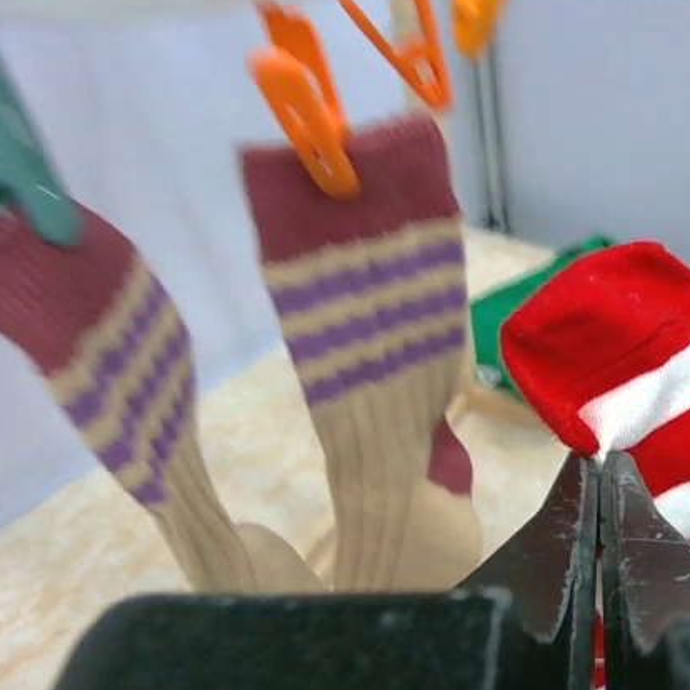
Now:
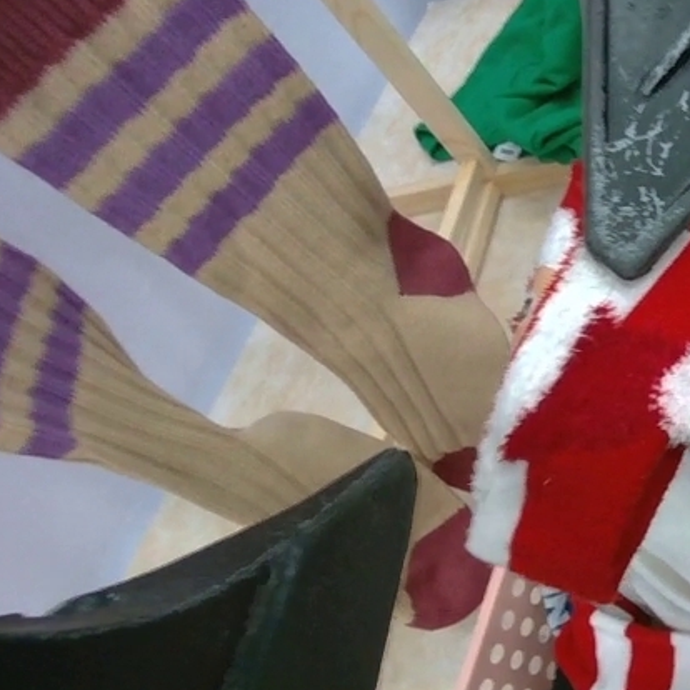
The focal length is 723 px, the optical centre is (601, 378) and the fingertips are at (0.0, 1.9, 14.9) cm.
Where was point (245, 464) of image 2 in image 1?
[238, 564]
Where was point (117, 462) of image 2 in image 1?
[175, 525]
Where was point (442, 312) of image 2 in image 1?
[446, 505]
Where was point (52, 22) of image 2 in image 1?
[357, 225]
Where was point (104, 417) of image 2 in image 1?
[179, 482]
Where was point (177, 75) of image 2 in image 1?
[396, 281]
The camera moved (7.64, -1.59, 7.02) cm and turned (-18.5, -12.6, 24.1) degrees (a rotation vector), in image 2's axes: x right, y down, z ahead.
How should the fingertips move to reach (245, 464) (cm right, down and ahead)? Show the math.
Same point in image 1: (238, 564)
Lens distortion: small
Without the rotation = (238, 564) rotated by (18.5, 12.6, -24.1) degrees = (477, 413)
Parallax in x = 477 − 245 = 232 px
Pixels from centre = 477 − 601 = -124 px
Depth = (focal length × move right − pixels from centre × move ahead) ÷ parallax = (723 × 7.64 − (-124) × 7.02) ÷ 232 = (5523.72 − (-870.48)) ÷ 232 = 6394.2 ÷ 232 = 27.6 cm
Right of the camera ≈ -13.7 cm
Down from the camera ≈ 3.3 cm
From the fingertips = (right, down, depth) − fingertips = (-13.7, 3.3, 27.6) − (0.0, 1.9, 14.9) = (-13.7, 1.4, 12.7) cm
Between the fingers? no
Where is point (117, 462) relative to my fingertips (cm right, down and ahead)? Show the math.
Same point in image 1: (175, 525)
Lens distortion: small
Without the rotation = (175, 525) rotated by (18.5, 12.6, -24.1) degrees = (414, 403)
Parallax in x = 414 − 117 = 297 px
Pixels from centre = 414 − 601 = -187 px
Depth = (focal length × move right − pixels from centre × move ahead) ÷ parallax = (723 × 7.64 − (-187) × 7.02) ÷ 297 = (5523.72 − (-1312.74)) ÷ 297 = 6836.46 ÷ 297 = 23.0 cm
Right of the camera ≈ -15.6 cm
Down from the camera ≈ 2.7 cm
From the fingertips = (right, down, depth) − fingertips = (-15.6, 2.7, 23.0) − (0.0, 1.9, 14.9) = (-15.6, 0.8, 8.1) cm
Between the fingers? no
